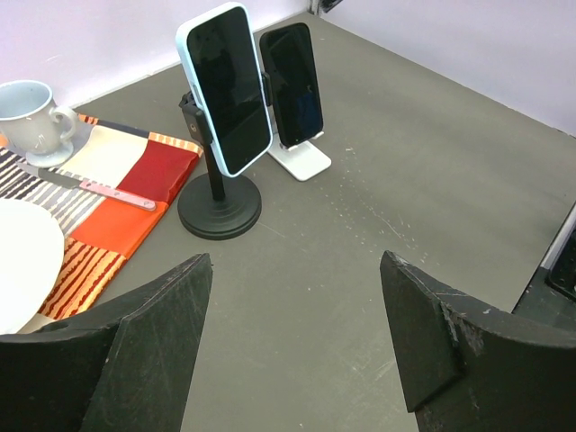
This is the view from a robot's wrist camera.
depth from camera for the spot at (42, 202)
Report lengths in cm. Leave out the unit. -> 46.7
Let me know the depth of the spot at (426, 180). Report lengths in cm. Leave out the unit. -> 53.8
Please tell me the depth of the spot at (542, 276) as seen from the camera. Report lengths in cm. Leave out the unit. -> 44.5
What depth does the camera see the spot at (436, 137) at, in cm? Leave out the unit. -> 60.3
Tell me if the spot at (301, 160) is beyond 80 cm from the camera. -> no
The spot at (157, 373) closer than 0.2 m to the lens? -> yes
